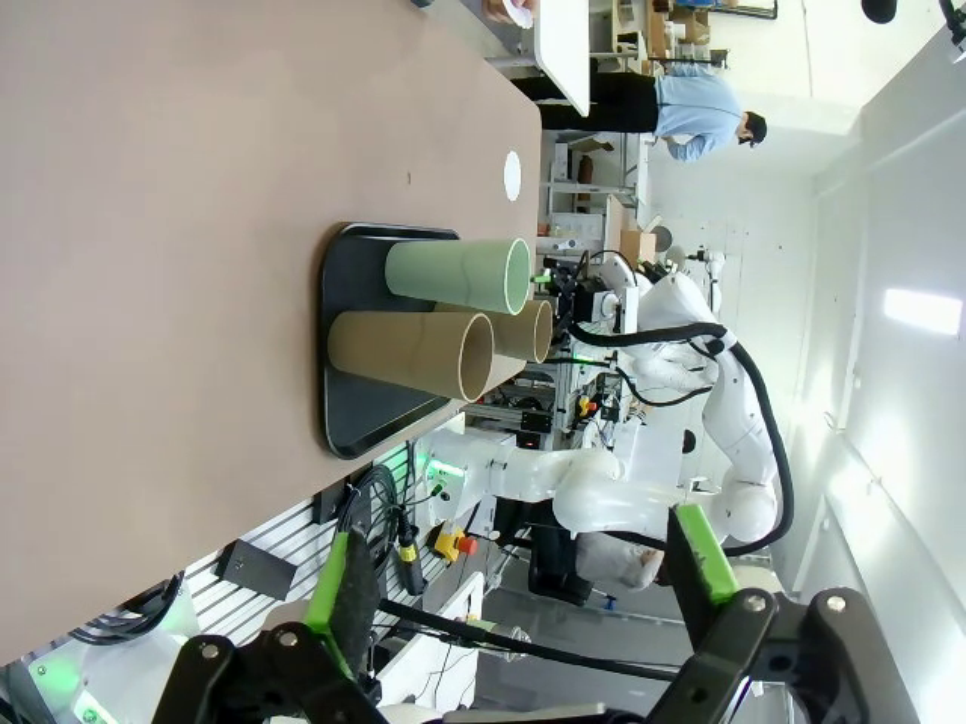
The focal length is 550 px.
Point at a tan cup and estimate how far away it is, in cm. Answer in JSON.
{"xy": [438, 353], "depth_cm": 49.8}
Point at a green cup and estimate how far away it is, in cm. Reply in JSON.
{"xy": [480, 275], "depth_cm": 58.4}
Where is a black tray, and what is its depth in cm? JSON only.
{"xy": [364, 411], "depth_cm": 64.1}
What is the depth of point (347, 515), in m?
0.87
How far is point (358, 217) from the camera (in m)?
0.58
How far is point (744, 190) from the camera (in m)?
4.43
